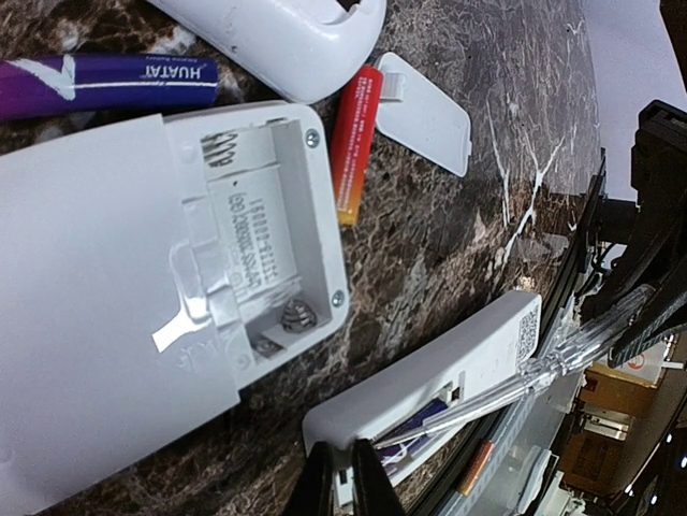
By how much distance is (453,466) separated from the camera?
0.661 feet

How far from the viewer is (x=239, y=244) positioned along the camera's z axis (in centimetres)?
7.5

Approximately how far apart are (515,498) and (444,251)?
1.843 ft

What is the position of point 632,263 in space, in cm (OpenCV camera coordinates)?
(10.7, 0.2, 10.2)

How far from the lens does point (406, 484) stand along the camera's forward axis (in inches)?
6.31

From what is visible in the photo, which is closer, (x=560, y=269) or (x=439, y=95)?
(x=439, y=95)

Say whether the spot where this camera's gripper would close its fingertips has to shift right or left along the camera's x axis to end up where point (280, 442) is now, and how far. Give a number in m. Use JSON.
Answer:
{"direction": "left", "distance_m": 0.018}

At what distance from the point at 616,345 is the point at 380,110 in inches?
4.39

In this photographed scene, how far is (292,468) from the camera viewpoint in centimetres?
10.2

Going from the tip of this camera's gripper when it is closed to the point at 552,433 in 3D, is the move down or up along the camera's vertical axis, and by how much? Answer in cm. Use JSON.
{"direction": "down", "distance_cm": 27.1}

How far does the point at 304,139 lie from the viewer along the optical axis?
7.0cm

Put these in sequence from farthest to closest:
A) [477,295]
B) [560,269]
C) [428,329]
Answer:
[560,269], [477,295], [428,329]

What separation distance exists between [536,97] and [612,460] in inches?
247.71

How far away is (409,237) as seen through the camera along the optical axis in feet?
0.406

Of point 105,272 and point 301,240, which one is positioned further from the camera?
point 301,240

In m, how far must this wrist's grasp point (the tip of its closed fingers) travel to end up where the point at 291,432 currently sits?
0.017

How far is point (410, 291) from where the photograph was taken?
130 millimetres

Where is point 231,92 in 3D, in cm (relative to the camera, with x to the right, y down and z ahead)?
(-2.2, -3.6, 7.2)

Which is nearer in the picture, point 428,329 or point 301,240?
point 301,240

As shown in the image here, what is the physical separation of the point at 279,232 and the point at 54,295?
0.050 metres

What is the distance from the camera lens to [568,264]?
1.122 feet

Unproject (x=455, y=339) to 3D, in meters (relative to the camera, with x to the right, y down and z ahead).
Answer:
(0.047, 0.031, 0.136)

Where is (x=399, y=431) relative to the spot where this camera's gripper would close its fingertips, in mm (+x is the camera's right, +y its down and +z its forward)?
(17, -2, 10)

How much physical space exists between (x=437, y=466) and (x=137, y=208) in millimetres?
203

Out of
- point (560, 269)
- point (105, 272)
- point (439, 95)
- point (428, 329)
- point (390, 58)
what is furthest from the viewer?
point (560, 269)

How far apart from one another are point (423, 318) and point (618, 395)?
21.312ft

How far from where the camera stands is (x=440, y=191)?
0.440 ft
